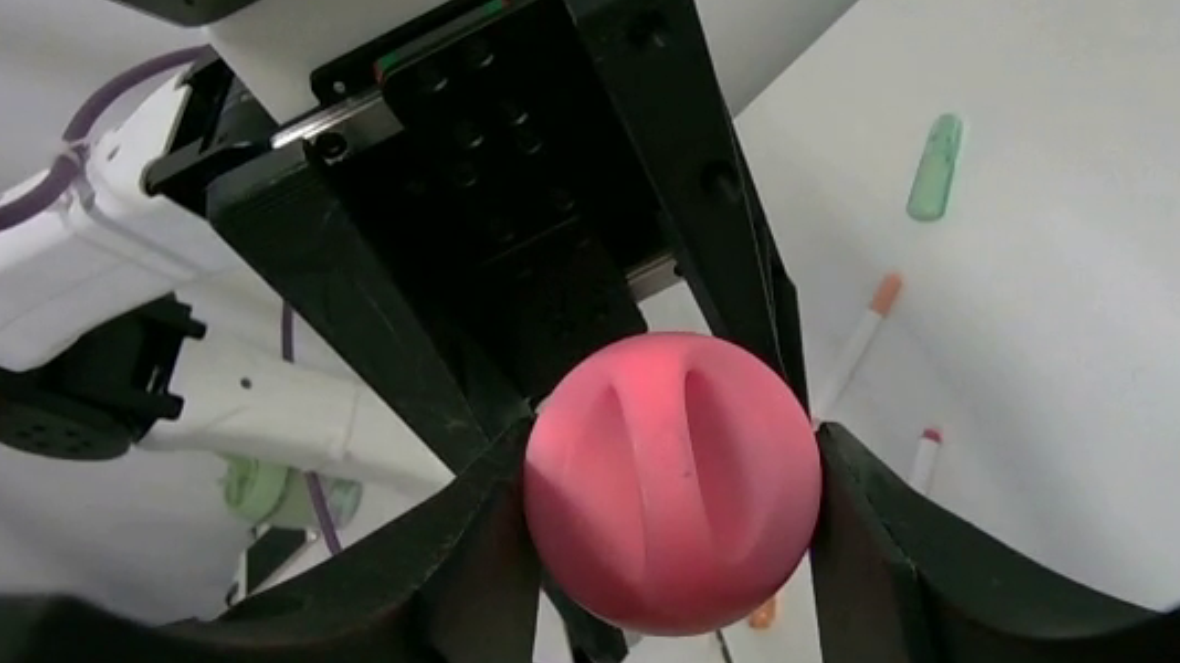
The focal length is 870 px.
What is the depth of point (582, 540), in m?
0.117
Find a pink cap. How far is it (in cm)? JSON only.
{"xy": [672, 482], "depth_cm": 11.5}
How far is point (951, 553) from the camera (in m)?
0.087
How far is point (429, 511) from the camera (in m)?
0.101
